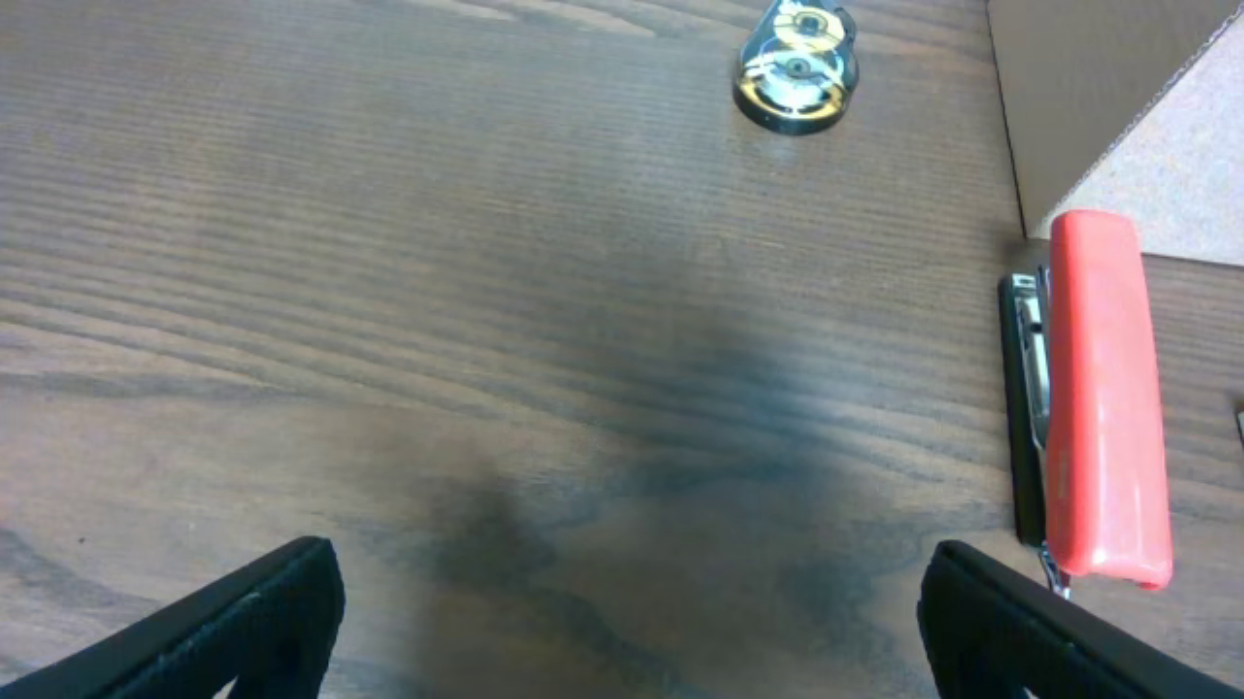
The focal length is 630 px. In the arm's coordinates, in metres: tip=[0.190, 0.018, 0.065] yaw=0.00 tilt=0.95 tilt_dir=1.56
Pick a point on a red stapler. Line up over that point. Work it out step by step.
Red stapler: pixel (1077, 327)
Spot straight below the gripper: (614, 620)
Error right in the image: about 0.120 m
Error up in the image: about 0.069 m
Image right, in the arm's axes = (cos(yaw), sin(yaw)) = (cos(0.00), sin(0.00)) = (1.000, 0.000)
Image up, in the arm's axes = (-sin(yaw), cos(yaw)) = (0.000, 1.000)
Move = error right * image right + error up * image up = 0.120 * (1.000, 0.000) + 0.069 * (0.000, 1.000) = (0.120, 0.069) m
New position = tip + move = (0.190, 0.018) + (0.120, 0.069) = (0.310, 0.087) m
Distance to move = sqrt(0.120^2 + 0.069^2) = 0.138 m
Lined up before the move (within 0.02 m)? 0.138 >= 0.02, so no
